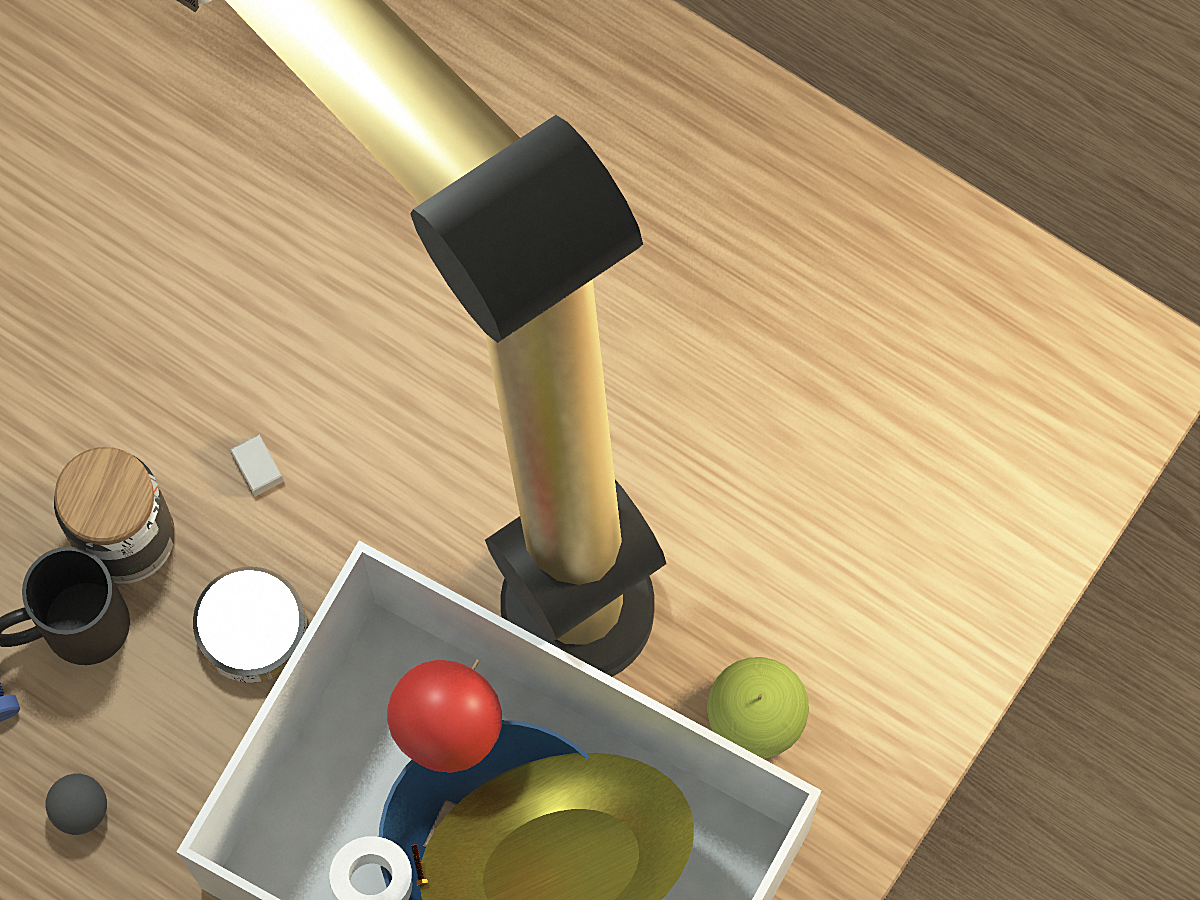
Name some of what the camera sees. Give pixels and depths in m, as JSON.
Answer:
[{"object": "can", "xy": [249, 624], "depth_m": 2.875}, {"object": "ball", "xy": [76, 804], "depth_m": 2.828}]

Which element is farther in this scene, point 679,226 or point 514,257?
point 679,226

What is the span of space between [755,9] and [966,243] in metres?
0.997

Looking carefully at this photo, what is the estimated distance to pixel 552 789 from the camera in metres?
2.800

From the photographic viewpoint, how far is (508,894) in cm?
273.4

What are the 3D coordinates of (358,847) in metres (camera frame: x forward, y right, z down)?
(2.768, -0.176, 0.290)

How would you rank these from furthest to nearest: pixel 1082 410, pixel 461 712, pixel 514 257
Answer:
pixel 1082 410 > pixel 461 712 > pixel 514 257

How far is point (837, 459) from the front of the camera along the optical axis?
2.945m

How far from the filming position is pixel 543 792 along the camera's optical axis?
2.800 meters

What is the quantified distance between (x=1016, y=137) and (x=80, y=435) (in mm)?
1297

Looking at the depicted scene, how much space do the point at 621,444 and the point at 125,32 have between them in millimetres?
524

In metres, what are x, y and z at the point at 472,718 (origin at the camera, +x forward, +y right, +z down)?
(2.736, -0.092, 0.194)

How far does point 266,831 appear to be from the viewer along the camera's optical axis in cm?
286.5

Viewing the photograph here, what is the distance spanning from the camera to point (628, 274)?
298.5cm

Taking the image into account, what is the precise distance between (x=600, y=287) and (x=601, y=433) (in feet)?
1.868

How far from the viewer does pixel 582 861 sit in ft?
8.998

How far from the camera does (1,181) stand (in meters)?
3.007

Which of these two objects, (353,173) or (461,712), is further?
(353,173)
